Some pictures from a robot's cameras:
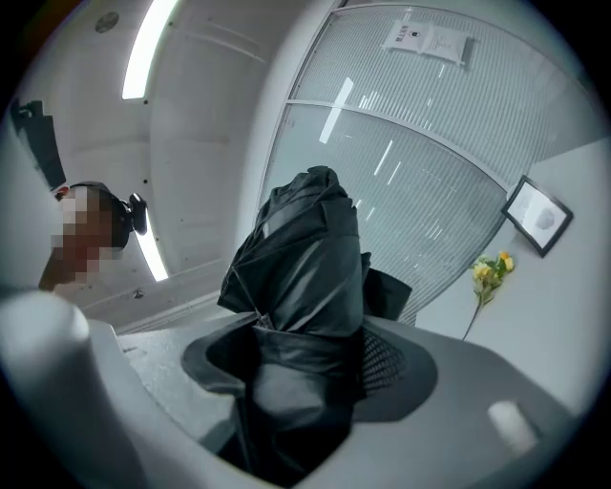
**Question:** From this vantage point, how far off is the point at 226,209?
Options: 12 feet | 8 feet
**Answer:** 8 feet

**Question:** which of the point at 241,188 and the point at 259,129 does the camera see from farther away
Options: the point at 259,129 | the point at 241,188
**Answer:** the point at 241,188

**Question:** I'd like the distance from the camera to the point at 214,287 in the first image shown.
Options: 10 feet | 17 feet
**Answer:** 10 feet

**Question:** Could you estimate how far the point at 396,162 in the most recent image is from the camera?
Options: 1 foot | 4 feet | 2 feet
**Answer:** 2 feet

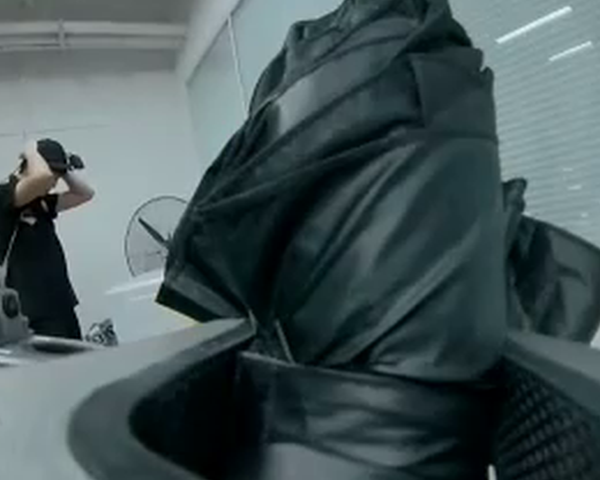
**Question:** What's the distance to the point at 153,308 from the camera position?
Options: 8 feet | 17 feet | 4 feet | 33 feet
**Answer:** 4 feet

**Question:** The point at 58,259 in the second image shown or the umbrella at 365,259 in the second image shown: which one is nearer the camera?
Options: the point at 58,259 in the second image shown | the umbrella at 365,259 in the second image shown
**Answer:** the umbrella at 365,259 in the second image shown

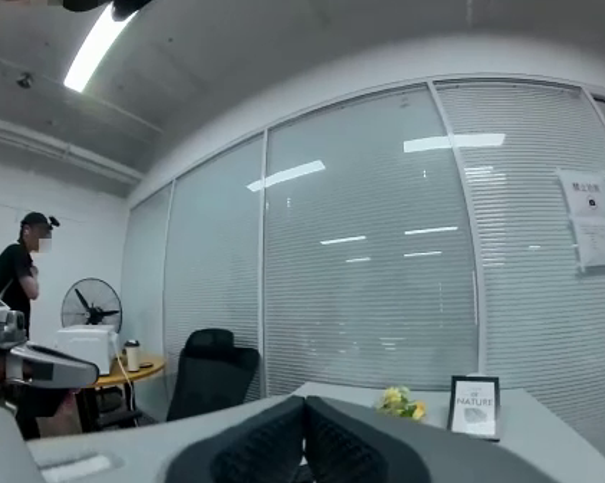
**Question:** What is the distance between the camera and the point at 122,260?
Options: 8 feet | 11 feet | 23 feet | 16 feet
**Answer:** 8 feet

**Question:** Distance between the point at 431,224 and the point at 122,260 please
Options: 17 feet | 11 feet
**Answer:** 11 feet

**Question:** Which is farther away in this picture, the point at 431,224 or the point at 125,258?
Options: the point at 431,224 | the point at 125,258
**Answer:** the point at 125,258

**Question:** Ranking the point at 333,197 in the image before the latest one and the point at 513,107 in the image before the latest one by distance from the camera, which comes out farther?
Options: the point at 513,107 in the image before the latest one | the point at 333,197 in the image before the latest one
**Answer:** the point at 513,107 in the image before the latest one

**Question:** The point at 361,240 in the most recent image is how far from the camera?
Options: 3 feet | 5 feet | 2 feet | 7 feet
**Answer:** 3 feet

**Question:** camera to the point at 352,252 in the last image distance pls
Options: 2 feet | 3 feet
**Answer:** 3 feet

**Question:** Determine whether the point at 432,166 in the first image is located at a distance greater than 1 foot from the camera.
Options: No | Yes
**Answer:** Yes

